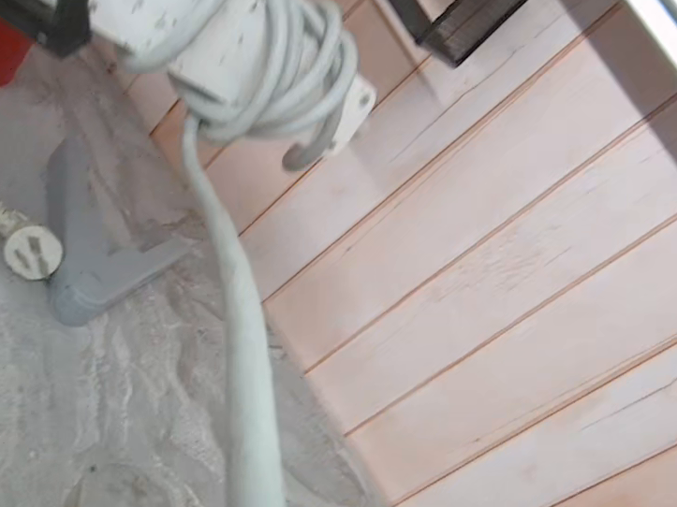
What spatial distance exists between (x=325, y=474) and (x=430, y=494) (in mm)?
129

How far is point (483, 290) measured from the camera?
54.8 centimetres

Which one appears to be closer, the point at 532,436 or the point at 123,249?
the point at 123,249

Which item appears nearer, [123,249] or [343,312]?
[123,249]

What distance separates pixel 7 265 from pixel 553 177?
1.339 ft

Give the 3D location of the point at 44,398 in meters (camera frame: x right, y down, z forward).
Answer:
(-0.174, 0.080, 0.350)

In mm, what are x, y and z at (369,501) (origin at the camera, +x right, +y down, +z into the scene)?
(25, 203, 530)

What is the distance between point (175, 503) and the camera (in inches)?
14.76

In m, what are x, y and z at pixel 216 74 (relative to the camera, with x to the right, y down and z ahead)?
(-0.050, -0.065, 0.257)

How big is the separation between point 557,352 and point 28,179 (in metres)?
0.435

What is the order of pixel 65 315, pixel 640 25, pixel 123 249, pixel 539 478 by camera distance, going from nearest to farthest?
pixel 65 315 < pixel 123 249 < pixel 640 25 < pixel 539 478

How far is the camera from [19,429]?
0.326 meters

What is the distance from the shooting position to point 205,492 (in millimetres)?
398

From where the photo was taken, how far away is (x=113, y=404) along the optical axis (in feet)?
1.264

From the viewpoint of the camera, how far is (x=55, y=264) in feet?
1.300

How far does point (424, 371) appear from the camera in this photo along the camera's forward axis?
22.55 inches

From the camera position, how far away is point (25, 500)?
0.999 feet

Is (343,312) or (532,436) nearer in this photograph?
(532,436)

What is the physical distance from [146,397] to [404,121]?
1.006ft

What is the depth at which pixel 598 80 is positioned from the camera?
505mm

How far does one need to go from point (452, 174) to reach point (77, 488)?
37.3 centimetres

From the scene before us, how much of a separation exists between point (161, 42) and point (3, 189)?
0.256 metres

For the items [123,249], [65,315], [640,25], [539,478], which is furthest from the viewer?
[539,478]
